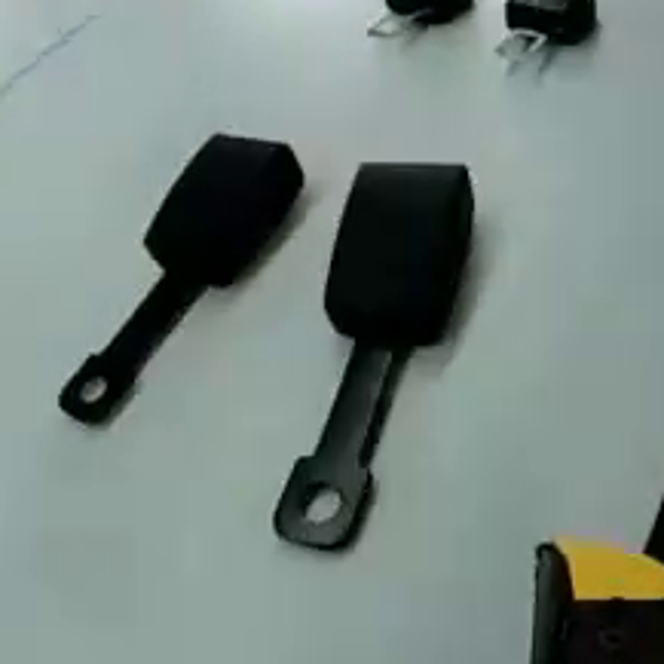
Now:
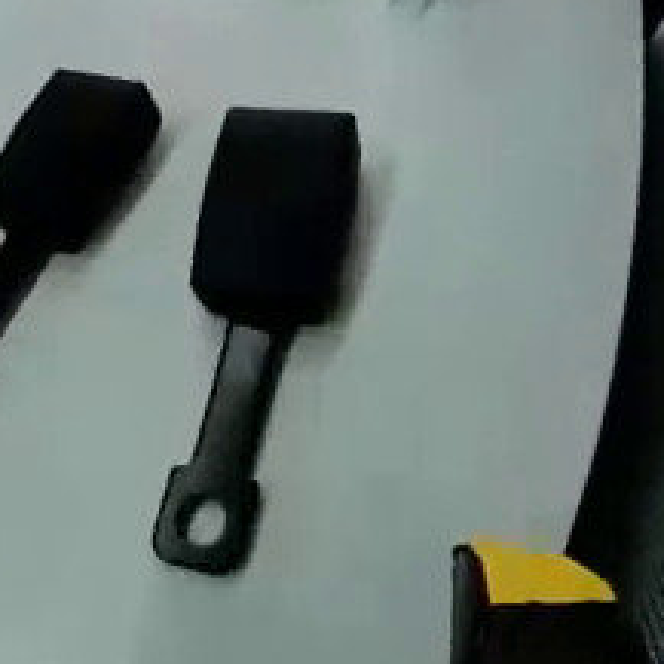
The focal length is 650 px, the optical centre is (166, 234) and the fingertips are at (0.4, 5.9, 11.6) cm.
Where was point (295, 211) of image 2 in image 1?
[415, 248]
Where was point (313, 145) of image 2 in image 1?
[432, 192]
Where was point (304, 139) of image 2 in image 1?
[424, 187]
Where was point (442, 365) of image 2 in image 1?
[540, 379]
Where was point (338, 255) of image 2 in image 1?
[452, 285]
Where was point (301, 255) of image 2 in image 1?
[419, 285]
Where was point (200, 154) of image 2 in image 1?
[335, 202]
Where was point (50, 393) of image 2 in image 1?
[198, 399]
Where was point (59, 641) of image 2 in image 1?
[180, 609]
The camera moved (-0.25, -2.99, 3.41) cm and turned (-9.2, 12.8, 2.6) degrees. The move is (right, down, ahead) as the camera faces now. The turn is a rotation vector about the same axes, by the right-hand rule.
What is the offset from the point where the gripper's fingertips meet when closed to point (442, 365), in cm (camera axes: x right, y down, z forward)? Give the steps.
Match in image 1: (540, 379)
Lens distortion: large, but it has little effect on this depth
With the camera's turn undone = (540, 379) rotated by (9.2, -12.8, -2.6) degrees = (364, 252)
Shift in y = 252 - 365 = -113 px
Pixels from centre = 252 - 234 = 18 px
Depth = (focal length · move down - pixels from centre · move ahead) / shift = (650 · (-2.99) - 18 · 3.41) / (-113) = (-1943.5 - 61.38) / (-113) = -2004.88 / (-113) = 17.7 cm
Right of the camera ≈ 8.1 cm
Down from the camera ≈ 3.9 cm
From the fingertips = (right, down, depth) - fingertips = (8.1, 3.9, 17.7) - (0.4, 5.9, 11.6) = (7.7, -2.0, 6.1) cm
Would the fingertips close on that exact spot? no
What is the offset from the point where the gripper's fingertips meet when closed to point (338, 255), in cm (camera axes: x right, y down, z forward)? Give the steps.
Match in image 1: (452, 285)
Lens distortion: large, but it has little effect on this depth
With the camera's turn undone = (452, 285) rotated by (9.2, -12.8, -2.6) degrees = (291, 171)
Shift in y = 171 - 255 = -84 px
Pixels from centre = 171 - 234 = -63 px
Depth = (focal length · move down - pixels from centre · move ahead) / shift = (650 · (-2.99) - (-63) · 3.41) / (-84) = (-1943.5 - (-214.83)) / (-84) = -1728.67 / (-84) = 20.6 cm
Right of the camera = (x - centre x) · depth / focal length = (338 - 166) · 20.6 / 650 = 5.5 cm
Down from the camera = (y - centre y) · depth / focal length = (255 - 234) · 20.6 / 650 = 0.7 cm
From the fingertips = (right, down, depth) - fingertips = (5.5, 0.7, 20.6) - (0.4, 5.9, 11.6) = (5.1, -5.2, 9.0) cm
Would the fingertips close on that exact spot? no
